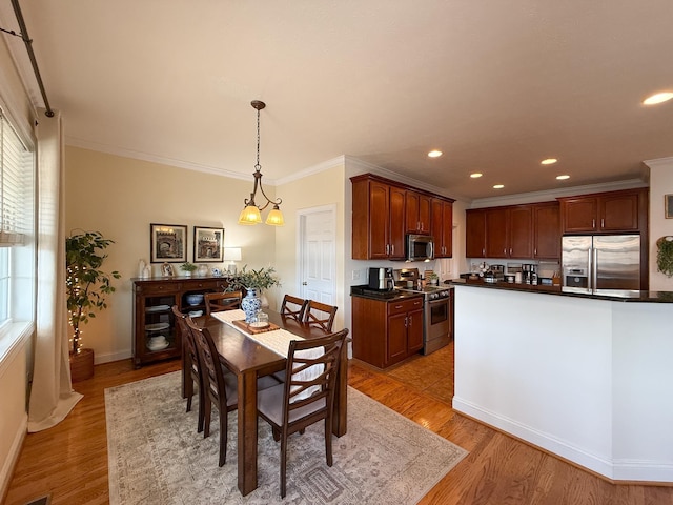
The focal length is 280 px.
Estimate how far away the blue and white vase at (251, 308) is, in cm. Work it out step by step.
Endpoints: (247, 289), (255, 321)
Actual span ≈ 29.0 cm
Span in pixels = sqrt((255 - 247)^2 + (321 - 289)^2) = 33 px
Distance = focal length * actual span / span in pixels = 280 * 29.0 / 33 = 246.1 cm
